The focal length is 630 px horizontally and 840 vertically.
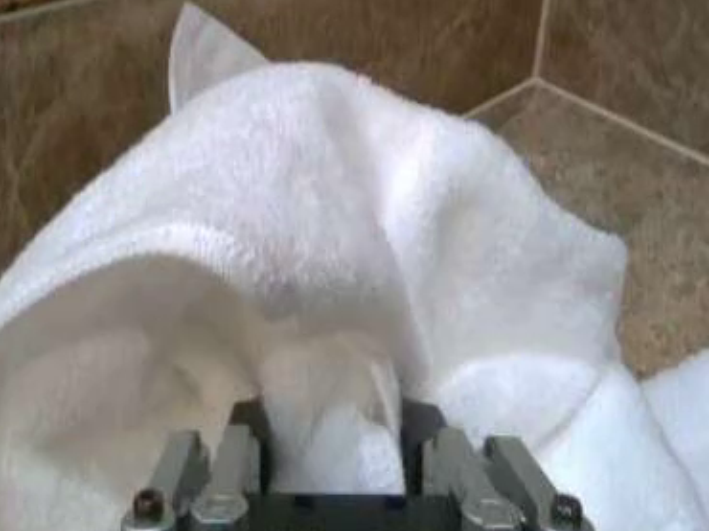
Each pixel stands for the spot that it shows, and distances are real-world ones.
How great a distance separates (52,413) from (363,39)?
0.846 ft

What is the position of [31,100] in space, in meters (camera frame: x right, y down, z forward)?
(-0.136, -0.052, 0.248)

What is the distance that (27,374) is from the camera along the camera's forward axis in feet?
0.53

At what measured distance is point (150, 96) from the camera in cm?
28.5

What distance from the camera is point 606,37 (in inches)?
18.35

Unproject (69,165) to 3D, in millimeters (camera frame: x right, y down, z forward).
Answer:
(-128, -34, 268)

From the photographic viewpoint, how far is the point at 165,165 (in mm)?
169

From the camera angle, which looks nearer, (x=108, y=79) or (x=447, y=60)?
(x=108, y=79)

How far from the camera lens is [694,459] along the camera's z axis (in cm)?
21.3

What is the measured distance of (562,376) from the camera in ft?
0.67

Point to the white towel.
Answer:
(317, 250)

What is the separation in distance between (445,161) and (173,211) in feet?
0.27

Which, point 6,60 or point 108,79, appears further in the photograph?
point 108,79

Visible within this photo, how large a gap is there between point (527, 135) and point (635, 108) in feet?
0.26

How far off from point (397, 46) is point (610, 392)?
0.24m

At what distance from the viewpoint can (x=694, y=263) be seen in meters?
0.37

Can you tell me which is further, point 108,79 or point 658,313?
point 658,313

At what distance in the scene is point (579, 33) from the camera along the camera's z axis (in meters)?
0.48
